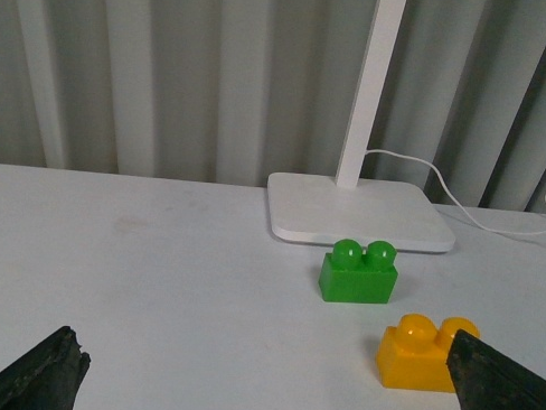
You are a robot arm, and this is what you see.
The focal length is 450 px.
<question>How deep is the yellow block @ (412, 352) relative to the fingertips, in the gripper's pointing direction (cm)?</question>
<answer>17.5 cm</answer>
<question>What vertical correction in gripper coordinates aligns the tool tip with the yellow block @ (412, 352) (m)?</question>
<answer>Down: 0.159 m</answer>
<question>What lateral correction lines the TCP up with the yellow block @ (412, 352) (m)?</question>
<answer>Right: 0.136 m</answer>
